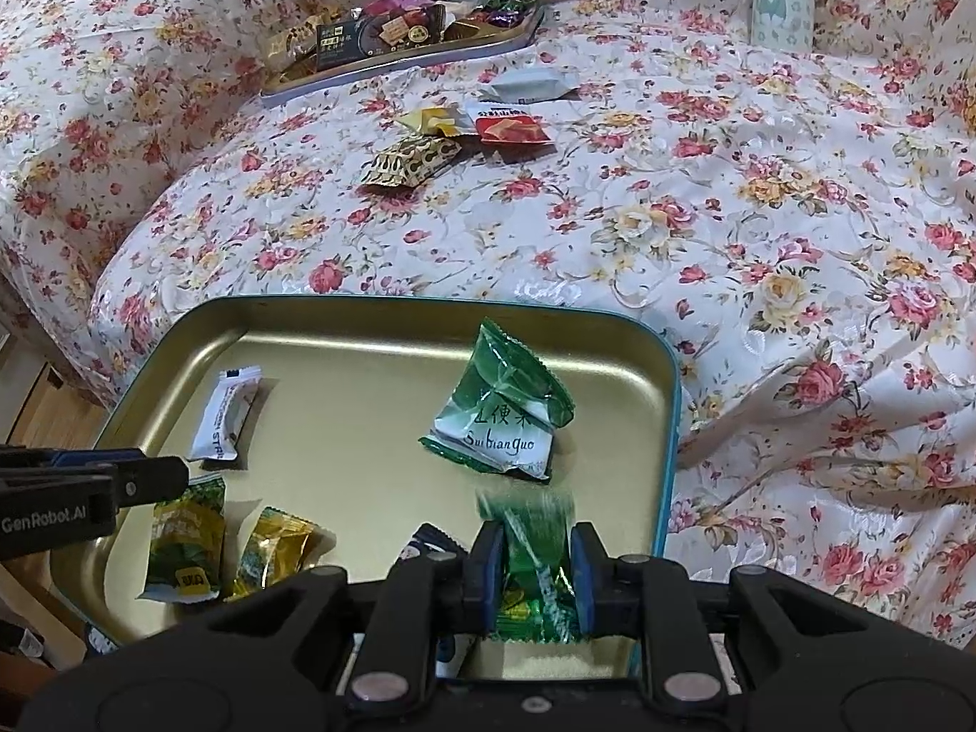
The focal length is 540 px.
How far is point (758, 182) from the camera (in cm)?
28.4
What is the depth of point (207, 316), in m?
0.30
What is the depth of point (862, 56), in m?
0.36
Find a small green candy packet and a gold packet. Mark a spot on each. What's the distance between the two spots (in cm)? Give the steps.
Small green candy packet: pixel (507, 404), depth ≈ 22.2 cm
Gold packet: pixel (277, 543), depth ≈ 20.7 cm
Difference across the image ≈ 11.8 cm
Depth difference = 22.2 - 20.7 = 1.5 cm
Total distance = √(difference across the image² + depth difference²) = √(11.8² + 1.5²) = 11.9 cm
